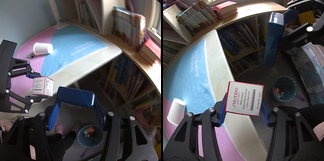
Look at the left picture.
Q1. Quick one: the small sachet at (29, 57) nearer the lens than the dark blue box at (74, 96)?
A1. no

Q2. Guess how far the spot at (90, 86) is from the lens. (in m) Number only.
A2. 1.050

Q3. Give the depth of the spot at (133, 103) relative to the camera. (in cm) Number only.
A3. 49.1

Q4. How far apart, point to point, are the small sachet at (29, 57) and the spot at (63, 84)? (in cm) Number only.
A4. 32.3

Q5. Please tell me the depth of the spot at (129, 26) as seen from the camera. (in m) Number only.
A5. 0.249

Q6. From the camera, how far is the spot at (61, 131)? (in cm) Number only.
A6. 78.0

